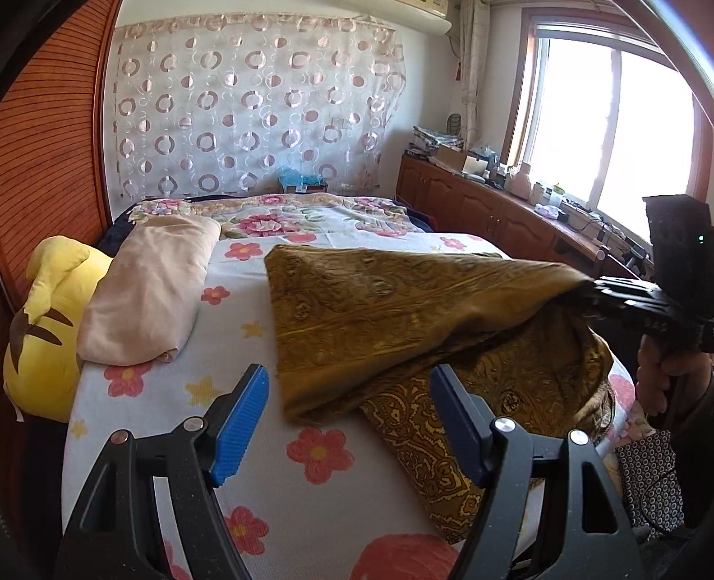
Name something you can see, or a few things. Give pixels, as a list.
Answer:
- yellow plush toy (44,321)

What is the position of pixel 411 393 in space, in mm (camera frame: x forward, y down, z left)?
(171, 67, -36)

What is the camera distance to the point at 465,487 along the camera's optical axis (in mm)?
117

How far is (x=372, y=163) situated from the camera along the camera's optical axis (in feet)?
6.756

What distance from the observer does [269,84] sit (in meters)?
1.441

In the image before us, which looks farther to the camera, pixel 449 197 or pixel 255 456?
pixel 449 197

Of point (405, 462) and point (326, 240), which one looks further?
point (326, 240)

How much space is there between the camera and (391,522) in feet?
0.407

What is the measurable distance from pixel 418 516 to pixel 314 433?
0.302 feet

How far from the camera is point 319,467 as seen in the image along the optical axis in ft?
0.497

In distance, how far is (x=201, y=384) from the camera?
0.601ft

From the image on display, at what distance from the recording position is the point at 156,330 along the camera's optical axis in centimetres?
18.9

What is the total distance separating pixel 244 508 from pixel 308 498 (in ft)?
0.133

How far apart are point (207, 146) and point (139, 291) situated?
1.825 m

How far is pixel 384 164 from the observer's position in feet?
6.955

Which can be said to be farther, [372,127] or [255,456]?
[372,127]

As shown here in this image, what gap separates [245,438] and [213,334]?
176 millimetres

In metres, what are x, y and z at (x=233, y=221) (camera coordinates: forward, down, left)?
(1.045, -0.285, 0.505)
